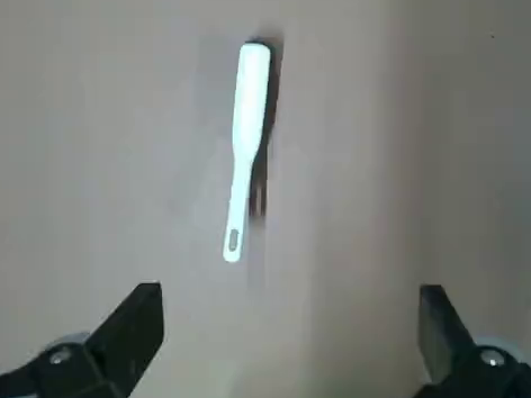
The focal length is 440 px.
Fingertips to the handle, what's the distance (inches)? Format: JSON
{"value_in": 16.3}
